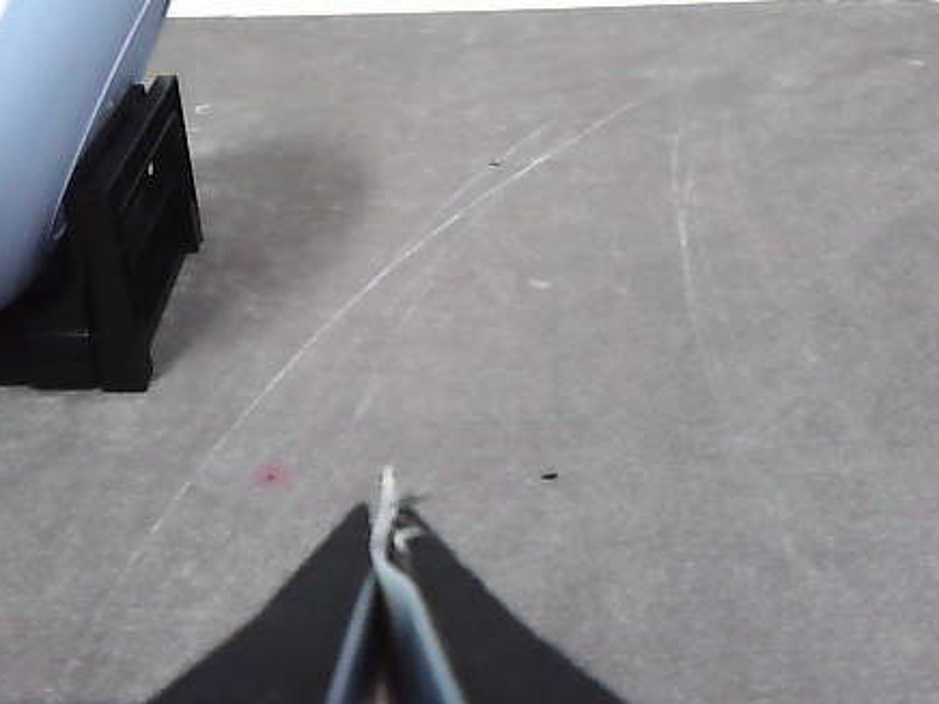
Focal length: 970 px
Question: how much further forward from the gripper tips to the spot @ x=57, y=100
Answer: roughly 6.8 inches

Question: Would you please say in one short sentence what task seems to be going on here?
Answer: No clear task can be made out, as the view shows mostly a bare grey surface.

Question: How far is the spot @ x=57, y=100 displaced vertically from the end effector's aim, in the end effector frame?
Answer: 1.4 inches up

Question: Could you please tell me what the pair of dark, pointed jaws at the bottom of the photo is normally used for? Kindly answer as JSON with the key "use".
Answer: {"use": "gripping and picking up objects"}

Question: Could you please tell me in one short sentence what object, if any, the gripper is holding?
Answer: The gripper doesn't appear to be holding any object.

